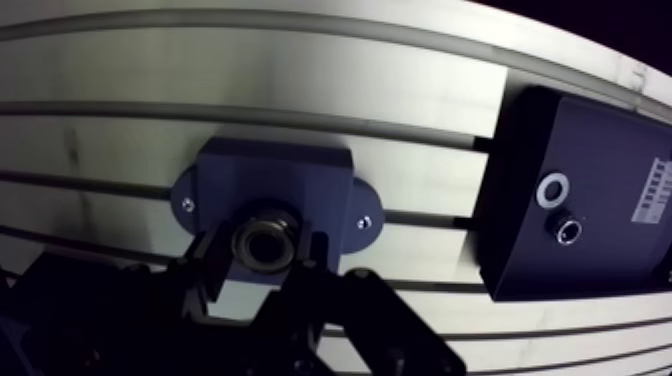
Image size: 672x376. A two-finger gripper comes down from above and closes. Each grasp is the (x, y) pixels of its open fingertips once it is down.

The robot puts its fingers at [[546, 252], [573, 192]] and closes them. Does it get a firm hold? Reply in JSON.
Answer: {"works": true}

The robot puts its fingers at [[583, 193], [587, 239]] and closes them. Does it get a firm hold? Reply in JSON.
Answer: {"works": false, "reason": "misses"}

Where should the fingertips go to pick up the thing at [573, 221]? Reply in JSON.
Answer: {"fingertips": [[539, 247], [583, 200]]}

